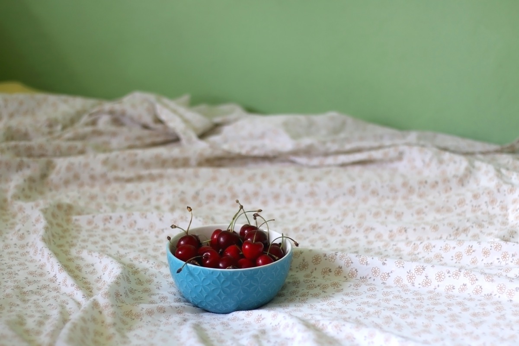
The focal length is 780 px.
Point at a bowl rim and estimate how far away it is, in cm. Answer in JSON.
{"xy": [216, 269], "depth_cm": 77.9}
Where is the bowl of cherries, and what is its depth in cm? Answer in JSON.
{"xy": [229, 262], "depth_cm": 78.8}
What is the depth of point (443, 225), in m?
0.982
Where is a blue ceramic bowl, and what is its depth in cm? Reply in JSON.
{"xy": [228, 280], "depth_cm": 78.1}
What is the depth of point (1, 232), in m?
0.985
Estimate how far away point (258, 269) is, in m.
0.783
